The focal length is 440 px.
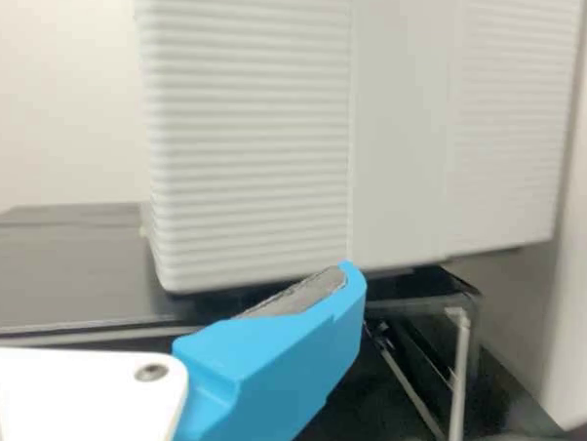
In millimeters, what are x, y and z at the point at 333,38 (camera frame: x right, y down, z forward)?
(24, -109, 263)

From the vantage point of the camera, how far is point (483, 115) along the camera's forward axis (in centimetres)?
30.9

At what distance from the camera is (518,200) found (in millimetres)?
341

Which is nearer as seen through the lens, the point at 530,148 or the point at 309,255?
the point at 309,255

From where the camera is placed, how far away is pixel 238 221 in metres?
0.273

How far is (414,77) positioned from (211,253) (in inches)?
6.75

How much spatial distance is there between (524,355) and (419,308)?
0.149 m

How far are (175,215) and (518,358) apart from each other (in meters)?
0.364

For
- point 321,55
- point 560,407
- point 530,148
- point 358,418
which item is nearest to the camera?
point 321,55

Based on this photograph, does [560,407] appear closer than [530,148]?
No

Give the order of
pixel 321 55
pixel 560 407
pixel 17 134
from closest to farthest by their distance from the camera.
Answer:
pixel 321 55
pixel 560 407
pixel 17 134

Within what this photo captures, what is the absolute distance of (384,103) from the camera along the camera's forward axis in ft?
0.928

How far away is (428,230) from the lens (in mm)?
320

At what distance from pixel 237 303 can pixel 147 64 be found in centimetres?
19.6

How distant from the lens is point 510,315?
1.443 feet

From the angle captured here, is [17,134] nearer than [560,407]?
No

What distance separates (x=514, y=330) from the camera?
43.7 centimetres

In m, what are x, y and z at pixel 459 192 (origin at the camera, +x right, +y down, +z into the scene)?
(0.120, -0.020, 0.320)

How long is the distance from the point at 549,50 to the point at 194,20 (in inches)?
9.65

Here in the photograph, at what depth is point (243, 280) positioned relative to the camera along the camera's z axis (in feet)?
0.928

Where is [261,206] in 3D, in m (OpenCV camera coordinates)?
(-0.020, -0.009, 0.275)

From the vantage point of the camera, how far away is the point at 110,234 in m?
0.623

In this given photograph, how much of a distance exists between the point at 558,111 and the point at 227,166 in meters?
0.251
